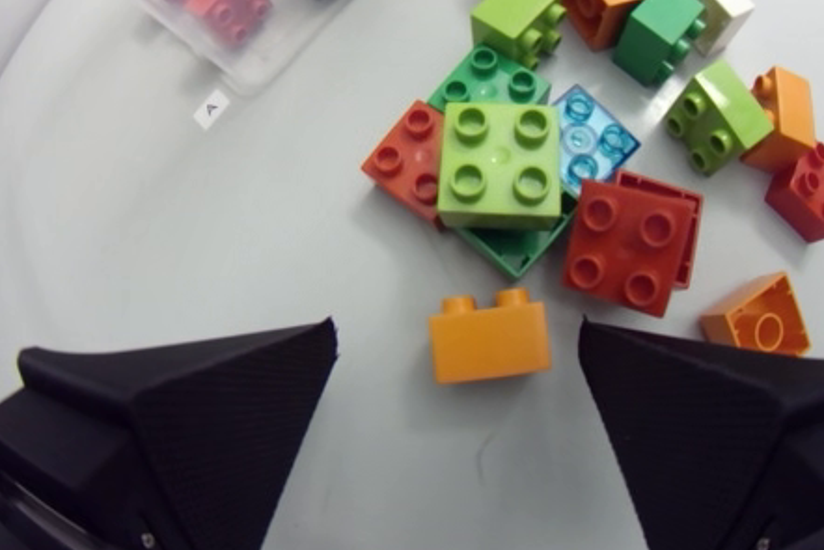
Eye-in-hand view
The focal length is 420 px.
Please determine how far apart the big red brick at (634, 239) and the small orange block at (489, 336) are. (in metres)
Around 0.046 metres.
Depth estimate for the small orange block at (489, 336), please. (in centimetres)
Around 11.0 centimetres.
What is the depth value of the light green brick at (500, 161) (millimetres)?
Around 108 millimetres.
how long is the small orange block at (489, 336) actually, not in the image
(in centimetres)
Around 3.2 centimetres.
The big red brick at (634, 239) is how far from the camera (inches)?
Around 4.1 inches.
